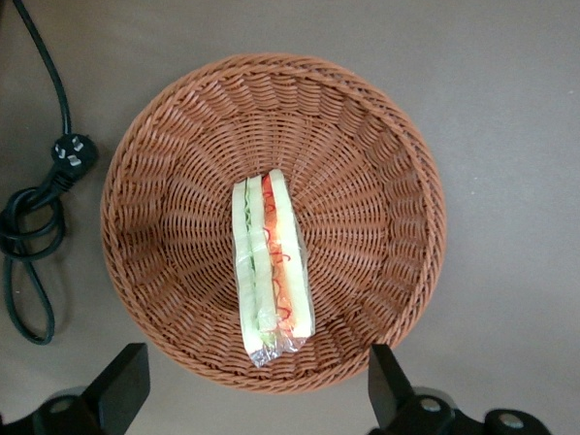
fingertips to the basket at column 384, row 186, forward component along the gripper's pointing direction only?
Around 7.7 in to go.

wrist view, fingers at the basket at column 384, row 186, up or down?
Move the hand up.

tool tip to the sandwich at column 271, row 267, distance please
Estimated at 4.8 in.

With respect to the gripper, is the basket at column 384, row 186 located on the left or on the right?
Confirmed: right.

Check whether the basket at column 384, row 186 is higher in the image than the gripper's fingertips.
Yes.

